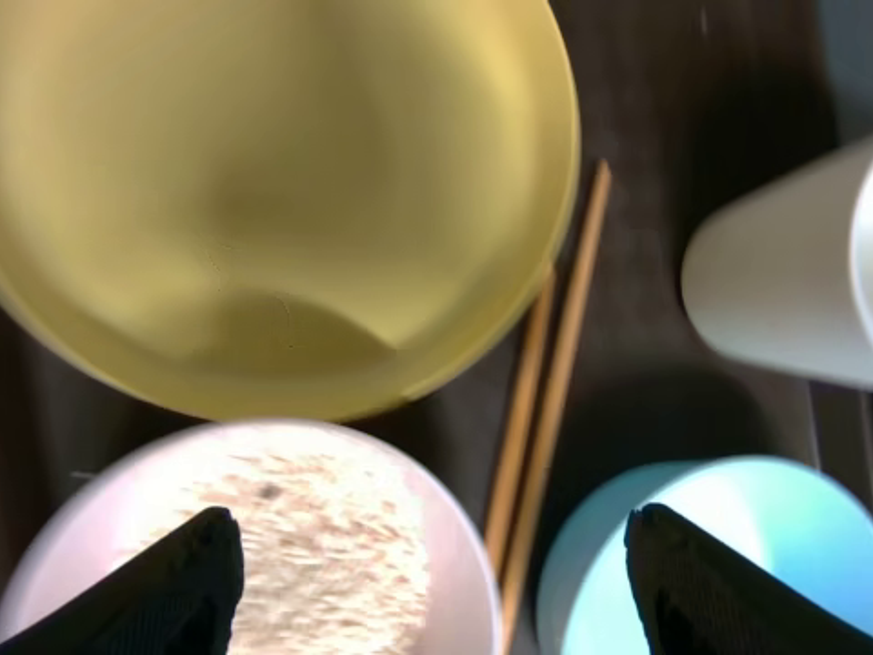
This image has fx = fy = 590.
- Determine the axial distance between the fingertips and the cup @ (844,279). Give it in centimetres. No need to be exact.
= 6
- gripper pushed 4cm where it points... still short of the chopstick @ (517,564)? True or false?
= True.
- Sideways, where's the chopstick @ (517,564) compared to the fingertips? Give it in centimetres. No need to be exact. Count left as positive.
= -3
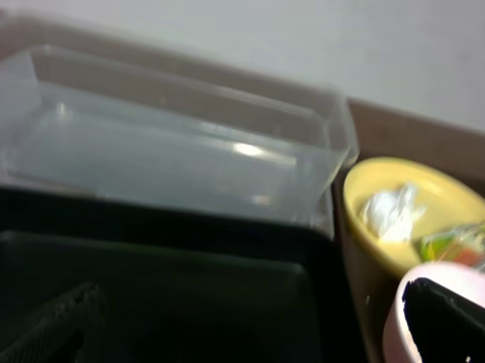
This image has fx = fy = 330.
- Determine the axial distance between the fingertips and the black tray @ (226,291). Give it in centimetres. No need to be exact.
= 11
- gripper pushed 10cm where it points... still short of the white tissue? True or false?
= True.
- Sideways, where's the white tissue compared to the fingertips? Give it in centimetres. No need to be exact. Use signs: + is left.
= -13
